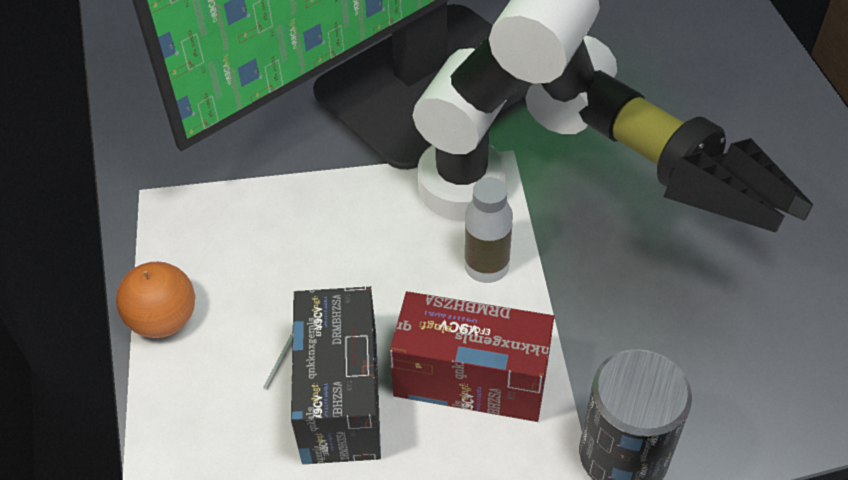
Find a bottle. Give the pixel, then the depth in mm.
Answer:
[488, 231], 916 mm

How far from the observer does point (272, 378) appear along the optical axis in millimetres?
913

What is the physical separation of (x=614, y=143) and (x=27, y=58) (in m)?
1.63

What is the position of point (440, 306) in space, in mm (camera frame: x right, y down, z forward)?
(14, 55, 870)

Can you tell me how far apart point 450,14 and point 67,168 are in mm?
1158

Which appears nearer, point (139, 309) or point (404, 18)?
point (139, 309)

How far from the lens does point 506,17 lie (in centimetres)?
80.4

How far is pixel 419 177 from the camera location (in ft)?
3.34

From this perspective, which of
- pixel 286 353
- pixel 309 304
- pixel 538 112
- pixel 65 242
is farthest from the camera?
pixel 65 242

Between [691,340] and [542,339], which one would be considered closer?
[542,339]

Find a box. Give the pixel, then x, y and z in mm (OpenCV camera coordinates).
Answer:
[335, 376], at (-70, 108, 828)

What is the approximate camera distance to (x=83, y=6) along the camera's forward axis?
123.8 centimetres

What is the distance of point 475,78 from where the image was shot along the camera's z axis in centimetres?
88.8

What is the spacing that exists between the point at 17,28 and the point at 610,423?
6.531ft

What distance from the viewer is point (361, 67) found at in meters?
1.15

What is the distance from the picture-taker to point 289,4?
0.92 m

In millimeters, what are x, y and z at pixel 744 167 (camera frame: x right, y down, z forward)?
(281, -64, 916)

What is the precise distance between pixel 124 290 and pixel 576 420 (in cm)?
40.6

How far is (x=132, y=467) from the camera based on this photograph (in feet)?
2.85
